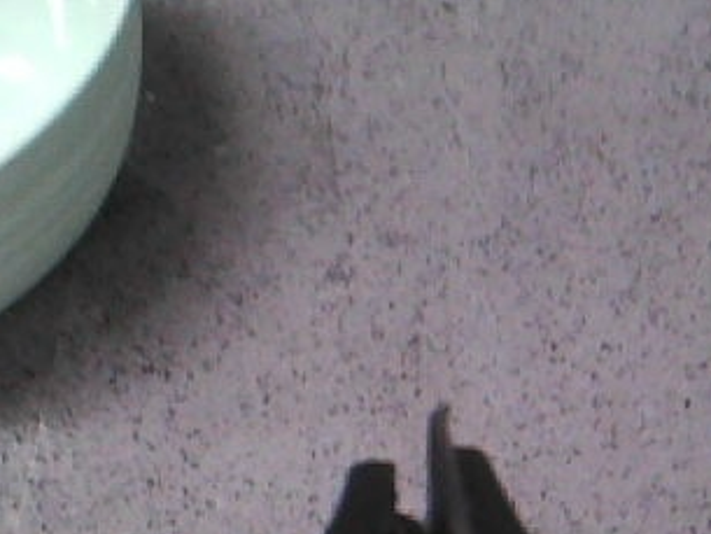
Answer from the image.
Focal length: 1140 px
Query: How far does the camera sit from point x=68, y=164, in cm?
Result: Roughly 29.6 centimeters
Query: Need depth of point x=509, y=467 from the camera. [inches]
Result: Roughly 12.4 inches
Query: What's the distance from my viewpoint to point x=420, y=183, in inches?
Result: Roughly 15.0 inches
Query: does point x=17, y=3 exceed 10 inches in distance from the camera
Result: Yes
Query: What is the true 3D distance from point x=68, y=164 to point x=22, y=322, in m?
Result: Roughly 0.082 meters
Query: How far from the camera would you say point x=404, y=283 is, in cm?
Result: Roughly 35.6 centimeters
